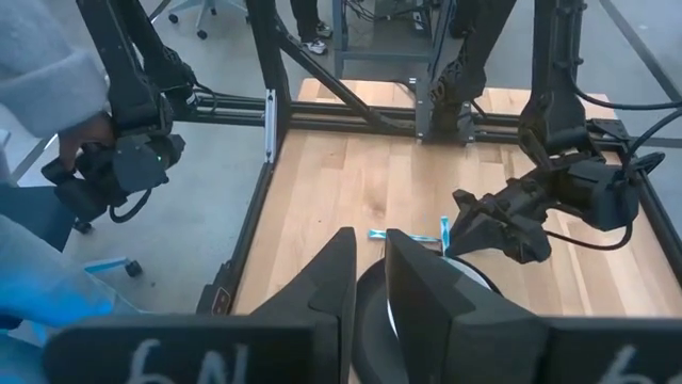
Which one is more distant from the lens: the surface at x=508, y=357 or the surface at x=371, y=354?
surface at x=371, y=354

Is it the surface at x=617, y=31 or the surface at x=444, y=97 that's closer to the camera?
surface at x=444, y=97

How far away from the viewer does the surface at x=380, y=294 sit (centimetres)?
53.9

Find the depth of the surface at x=478, y=299. (in centimetres)
6.4

Give me the direct distance from the surface at x=380, y=294 to the surface at x=508, y=357. (in centimetres)
51.8

Give me the depth of the surface at x=610, y=276. (in centimetres)
57.2

